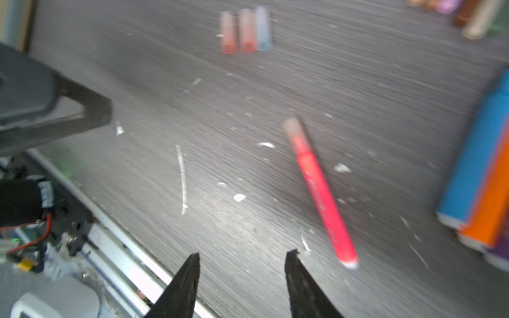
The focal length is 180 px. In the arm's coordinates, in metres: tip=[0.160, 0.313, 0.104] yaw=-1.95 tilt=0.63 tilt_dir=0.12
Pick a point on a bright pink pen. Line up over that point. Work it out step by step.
Bright pink pen: pixel (317, 184)
Spot straight below the gripper: (272, 219)
Error right in the picture ≈ 0.044 m
Error up in the picture ≈ 0.035 m
Picture right, in the arm's axes = (cos(yaw), sin(yaw)) = (cos(-1.95), sin(-1.95)) = (-0.370, -0.929)
Picture up, in the arm's axes = (-sin(yaw), cos(yaw)) = (0.929, -0.370)
Move = error right * picture right + error up * picture up = 0.044 * (-0.370, -0.929) + 0.035 * (0.929, -0.370) = (0.016, -0.054) m
Goal = tip + move = (0.160, 0.313) + (0.016, -0.054) = (0.176, 0.259) m
Length of the move = sqrt(0.016^2 + (-0.054)^2) = 0.056 m
Lined up to begin with (within 0.02 m)? 0.056 >= 0.02, so no
